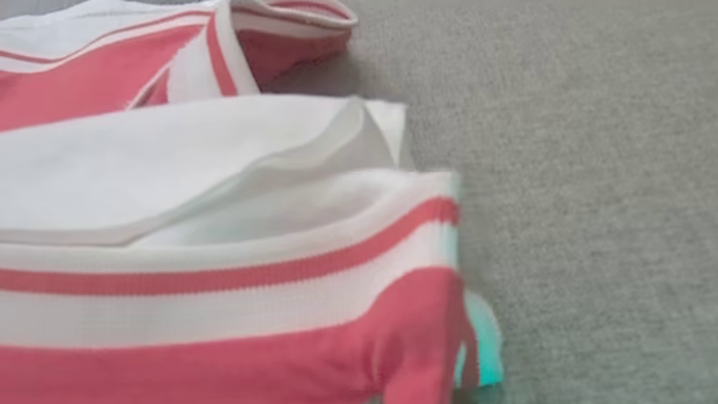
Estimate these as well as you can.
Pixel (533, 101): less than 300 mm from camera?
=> Yes
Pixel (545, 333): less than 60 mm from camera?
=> No
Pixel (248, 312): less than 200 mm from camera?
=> Yes
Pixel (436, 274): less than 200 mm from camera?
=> Yes
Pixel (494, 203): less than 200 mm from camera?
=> Yes
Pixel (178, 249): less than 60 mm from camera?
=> No
